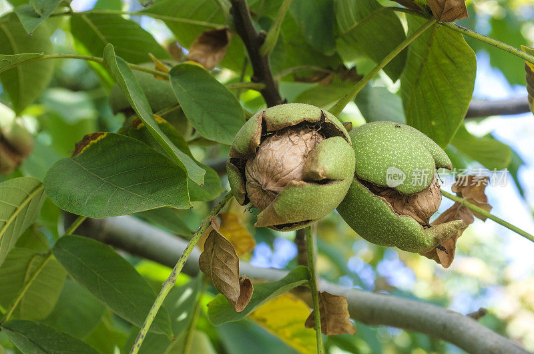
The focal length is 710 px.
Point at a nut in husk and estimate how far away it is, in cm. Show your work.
Position in the image: (396, 188)
Edges: (381, 121), (410, 251)
Size in the image = √((410 - 381)² + (251 - 121)²) = 133 px
Physical size ≈ 4.9 cm
Distance = focal length × physical size / size in the image = 710 × 4.9 / 133 = 26.2 cm
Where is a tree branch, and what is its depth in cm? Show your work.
Position in the image: (497, 107)
Edges: (467, 110), (528, 105)
Size in the image = √((528 - 467)² + (110 - 105)²) = 61 px
Physical size ≈ 3.9 cm
Distance = focal length × physical size / size in the image = 710 × 3.9 / 61 = 45.4 cm
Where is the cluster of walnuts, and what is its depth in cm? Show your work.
Position in the image: (338, 175)
Edges: (230, 149), (460, 221)
Size in the image = √((460 - 230)² + (221 - 149)²) = 241 px
Physical size ≈ 8.8 cm
Distance = focal length × physical size / size in the image = 710 × 8.8 / 241 = 25.9 cm
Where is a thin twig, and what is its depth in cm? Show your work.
Position in the image: (378, 68)
Edges: (330, 112), (432, 17)
Size in the image = √((432 - 330)² + (112 - 17)²) = 139 px
Physical size ≈ 5.8 cm
Distance = focal length × physical size / size in the image = 710 × 5.8 / 139 = 29.6 cm
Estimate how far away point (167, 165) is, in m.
0.27
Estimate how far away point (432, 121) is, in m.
0.34
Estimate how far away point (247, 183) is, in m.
0.25
